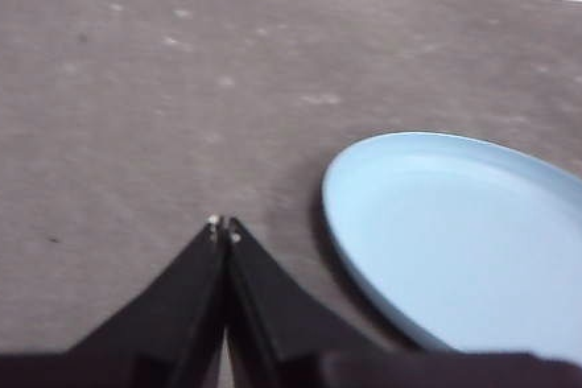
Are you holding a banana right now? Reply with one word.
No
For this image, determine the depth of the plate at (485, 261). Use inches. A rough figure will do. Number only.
13
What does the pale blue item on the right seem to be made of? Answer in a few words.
Smooth plastic, it seems
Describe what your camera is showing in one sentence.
A light blue, rounded dish lies on a mottled grey-brown surface, with the dark tips of my gripper reaching in from the bottom of the view.
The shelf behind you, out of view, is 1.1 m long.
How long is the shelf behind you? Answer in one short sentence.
The shelf behind me is 1.1 m long.
